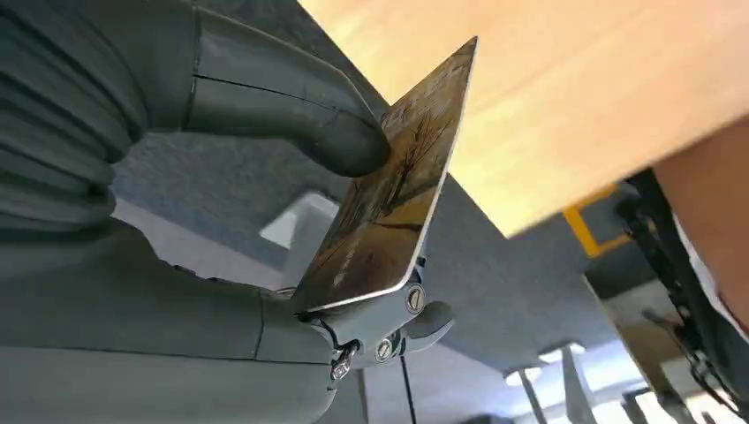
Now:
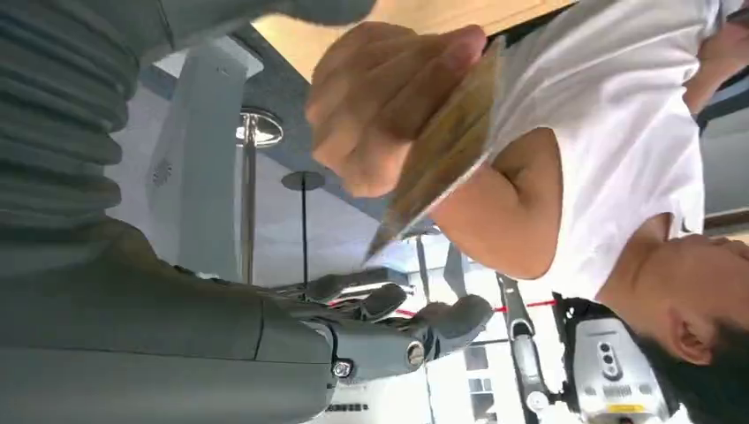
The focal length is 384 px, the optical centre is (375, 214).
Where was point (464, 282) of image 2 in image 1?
[594, 419]
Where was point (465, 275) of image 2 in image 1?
[593, 410]
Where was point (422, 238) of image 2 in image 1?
[527, 372]
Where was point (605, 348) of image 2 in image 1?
out of view
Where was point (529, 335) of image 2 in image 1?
out of view
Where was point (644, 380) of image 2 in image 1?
out of view
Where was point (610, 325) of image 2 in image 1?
out of view
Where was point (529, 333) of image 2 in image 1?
out of view
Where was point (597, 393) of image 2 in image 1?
out of view
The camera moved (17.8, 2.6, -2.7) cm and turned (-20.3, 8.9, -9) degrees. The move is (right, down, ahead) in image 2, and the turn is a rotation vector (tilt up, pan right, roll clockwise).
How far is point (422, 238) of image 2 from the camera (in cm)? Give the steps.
Same point in image 1: (527, 372)
Lens distortion: small
Corrected for the turn = (527, 372) rotated by (20.3, -8.9, 9) degrees = (439, 239)
Parallax in x = 439 − 422 = 17 px
Pixels from centre = 439 − 375 = 64 px
Depth = (focal length × move right − pixels from centre × move ahead) / parallax = (384 × 17.8 − 64 × (-2.7)) / 17 = (6835.2 − (-172.8)) / 17 = 7008 / 17 = 412.2 cm
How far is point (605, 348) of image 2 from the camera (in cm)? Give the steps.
Same point in image 1: out of view, so can't triangulate
Depth by eye ≈ 148.1 cm
